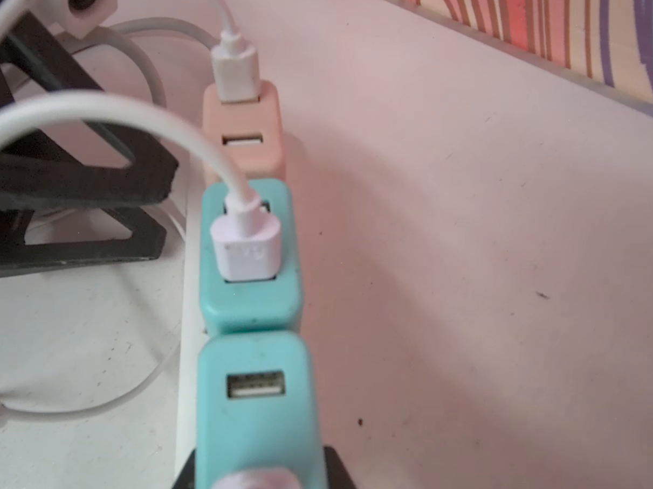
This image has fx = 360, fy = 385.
Between pixel (206, 461) and pixel (600, 141), the object deeper in the scene is pixel (600, 141).
For pixel (74, 442) versus pixel (169, 121), closer to the camera is pixel (169, 121).
The scene depth at pixel (158, 187) is 11.4 cm.
Pixel (368, 479) lies at roughly 12.9 cm from the camera.
The camera is separated from pixel (344, 61) by 25.0 cm.
